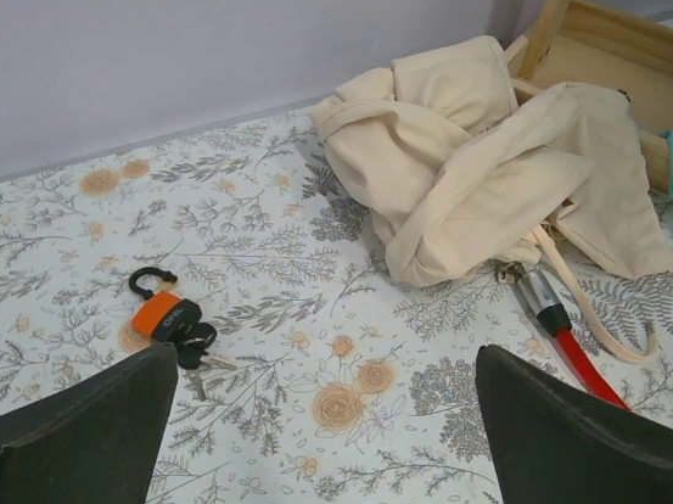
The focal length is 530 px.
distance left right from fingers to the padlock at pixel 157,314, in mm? 147 mm left, approximately.
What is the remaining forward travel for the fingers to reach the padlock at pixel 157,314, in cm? Around 18.3 cm forward.
